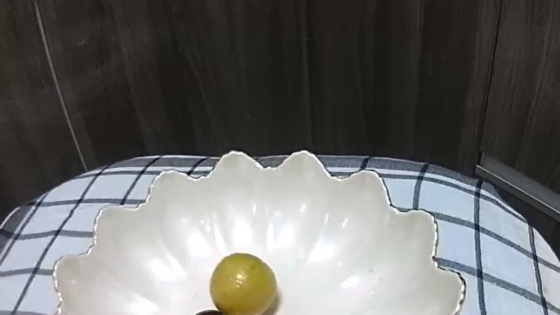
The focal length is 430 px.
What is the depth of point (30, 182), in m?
0.52
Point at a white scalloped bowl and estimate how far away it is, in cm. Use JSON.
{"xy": [364, 311], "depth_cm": 31.0}
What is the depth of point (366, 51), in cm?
64.0
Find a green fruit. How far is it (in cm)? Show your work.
Position in the image: (244, 286)
Opposite edges: (218, 263), (266, 310)
Size in the image = √((266 - 218)² + (310 - 263)²) = 67 px
Physical size ≈ 4.7 cm
Depth = focal length × physical size / size in the image = 430 × 4.7 / 67 = 30.2 cm
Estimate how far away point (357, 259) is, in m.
0.33
